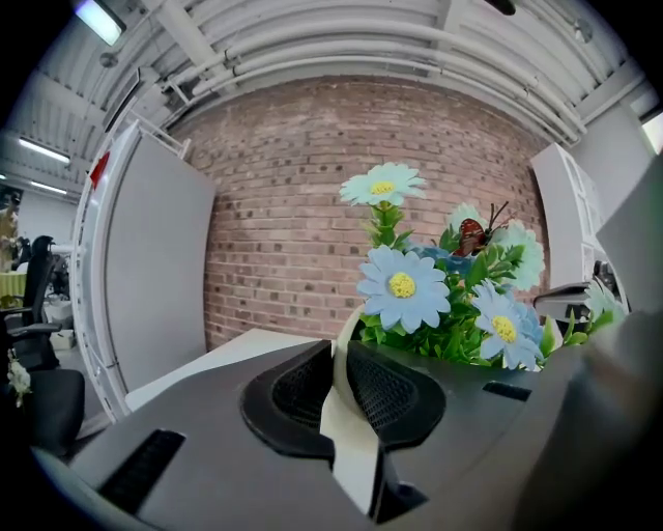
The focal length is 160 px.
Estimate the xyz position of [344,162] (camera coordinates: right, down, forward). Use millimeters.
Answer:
(50, -517, 704)

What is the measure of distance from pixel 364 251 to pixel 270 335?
0.569 metres

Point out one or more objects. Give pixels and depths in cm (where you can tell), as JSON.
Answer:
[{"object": "brick wall", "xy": [280, 197], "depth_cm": 73.0}, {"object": "cream pot", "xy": [350, 451]}]

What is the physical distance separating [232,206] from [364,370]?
0.975 meters

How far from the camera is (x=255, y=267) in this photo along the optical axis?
0.730 m

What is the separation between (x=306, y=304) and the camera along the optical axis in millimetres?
701

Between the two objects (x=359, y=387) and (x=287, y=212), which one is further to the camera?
(x=287, y=212)

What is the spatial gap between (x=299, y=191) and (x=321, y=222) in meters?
0.201

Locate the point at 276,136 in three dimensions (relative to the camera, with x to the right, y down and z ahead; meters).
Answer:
(-0.348, -0.769, 0.749)

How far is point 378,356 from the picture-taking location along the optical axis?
0.258 feet

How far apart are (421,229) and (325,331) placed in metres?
0.643

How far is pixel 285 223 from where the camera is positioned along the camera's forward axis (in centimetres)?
72.2

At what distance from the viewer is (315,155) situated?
72.0cm

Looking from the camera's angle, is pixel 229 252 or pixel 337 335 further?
pixel 229 252

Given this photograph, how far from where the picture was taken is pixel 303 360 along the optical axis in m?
0.073

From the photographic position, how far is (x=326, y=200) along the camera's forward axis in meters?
0.707

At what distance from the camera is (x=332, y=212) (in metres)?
0.703
